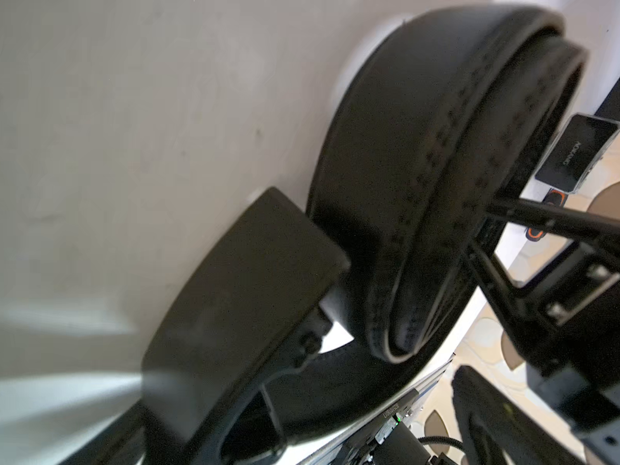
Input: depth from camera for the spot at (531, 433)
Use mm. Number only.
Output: 61
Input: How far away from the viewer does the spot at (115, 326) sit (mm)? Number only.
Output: 73
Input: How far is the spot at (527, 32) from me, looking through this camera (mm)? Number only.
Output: 63
